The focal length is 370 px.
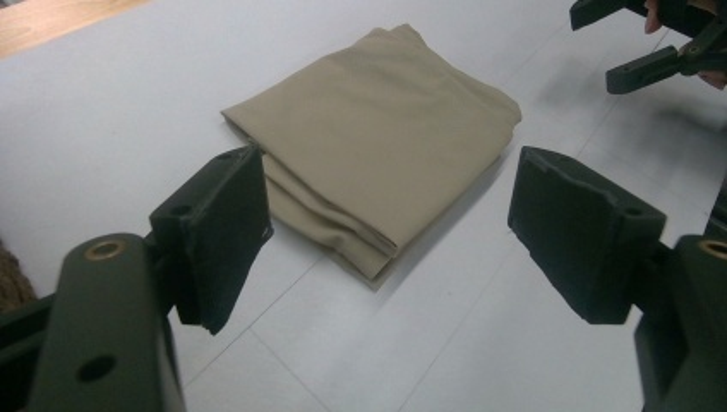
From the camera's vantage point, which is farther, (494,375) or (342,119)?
(342,119)

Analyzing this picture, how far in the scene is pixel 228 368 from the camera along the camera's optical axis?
20.0cm

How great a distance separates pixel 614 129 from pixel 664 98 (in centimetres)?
8.7

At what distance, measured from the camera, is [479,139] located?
0.261m

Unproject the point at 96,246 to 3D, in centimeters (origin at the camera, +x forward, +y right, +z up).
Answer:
(7.3, -5.3, -0.8)

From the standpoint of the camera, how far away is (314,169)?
0.250 meters

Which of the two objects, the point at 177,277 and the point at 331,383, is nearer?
the point at 177,277

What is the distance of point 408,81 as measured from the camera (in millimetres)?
288

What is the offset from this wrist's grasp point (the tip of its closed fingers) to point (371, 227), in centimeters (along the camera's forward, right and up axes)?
(10.8, 0.0, -1.7)

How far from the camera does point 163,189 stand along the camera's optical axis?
0.824 ft

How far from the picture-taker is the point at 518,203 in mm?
108

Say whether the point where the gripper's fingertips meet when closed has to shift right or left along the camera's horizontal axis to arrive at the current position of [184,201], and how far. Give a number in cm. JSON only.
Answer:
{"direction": "left", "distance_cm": 4.3}

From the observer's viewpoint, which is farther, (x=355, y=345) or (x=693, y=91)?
(x=693, y=91)

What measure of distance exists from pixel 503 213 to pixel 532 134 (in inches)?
3.67

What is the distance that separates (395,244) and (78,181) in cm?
21.6

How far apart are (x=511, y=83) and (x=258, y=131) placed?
0.243 metres

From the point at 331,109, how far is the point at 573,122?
222mm

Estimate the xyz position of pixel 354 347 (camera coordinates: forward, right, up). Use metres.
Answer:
(0.213, -0.006, -0.081)

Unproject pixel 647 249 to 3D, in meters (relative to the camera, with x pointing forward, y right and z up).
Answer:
(0.076, 0.058, -0.009)

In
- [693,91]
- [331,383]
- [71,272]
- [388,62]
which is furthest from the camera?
[693,91]

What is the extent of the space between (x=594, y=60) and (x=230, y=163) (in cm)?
42.8

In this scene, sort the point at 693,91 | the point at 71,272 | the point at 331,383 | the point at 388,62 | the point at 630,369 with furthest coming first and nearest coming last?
the point at 693,91 > the point at 388,62 > the point at 630,369 > the point at 331,383 > the point at 71,272

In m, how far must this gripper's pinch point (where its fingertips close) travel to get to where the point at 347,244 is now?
0.122

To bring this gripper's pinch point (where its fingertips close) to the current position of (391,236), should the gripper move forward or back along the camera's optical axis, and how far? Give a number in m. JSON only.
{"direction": "forward", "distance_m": 0.101}

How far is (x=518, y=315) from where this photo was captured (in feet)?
0.774

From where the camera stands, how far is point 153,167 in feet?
0.852

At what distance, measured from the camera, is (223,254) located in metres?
0.085
